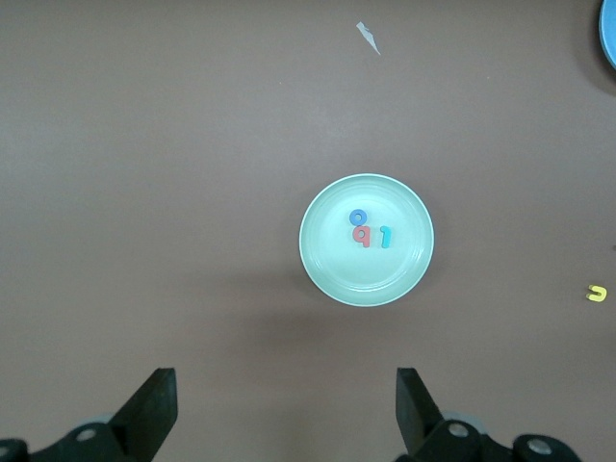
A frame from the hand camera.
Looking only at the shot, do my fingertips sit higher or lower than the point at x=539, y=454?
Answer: higher
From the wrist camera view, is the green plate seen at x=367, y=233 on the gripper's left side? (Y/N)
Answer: N
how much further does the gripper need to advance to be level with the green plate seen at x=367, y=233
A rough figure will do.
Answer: around 0.40 m
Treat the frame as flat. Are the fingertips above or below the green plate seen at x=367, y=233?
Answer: below
